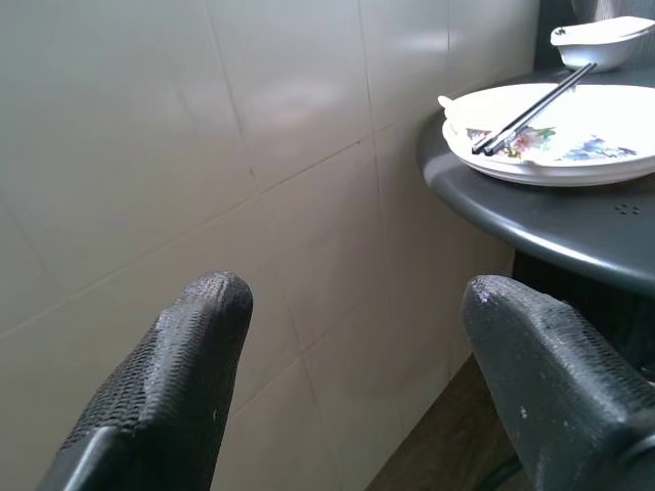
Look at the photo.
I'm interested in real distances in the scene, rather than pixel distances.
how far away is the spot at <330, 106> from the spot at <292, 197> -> 4.5 inches.
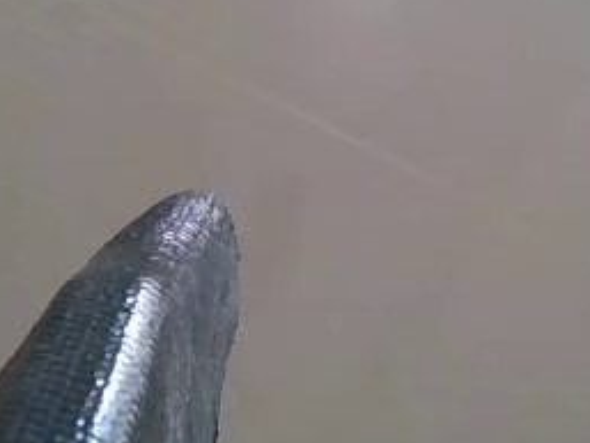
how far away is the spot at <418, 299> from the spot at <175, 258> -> 13.5 inches.
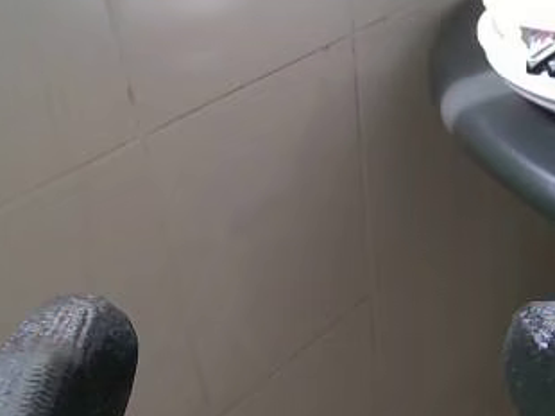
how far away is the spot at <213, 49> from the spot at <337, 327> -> 11.8 inches.
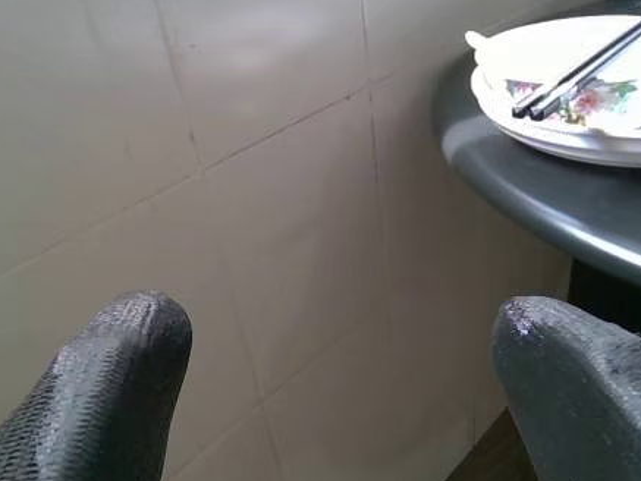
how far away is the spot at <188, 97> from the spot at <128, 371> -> 14.1 inches.
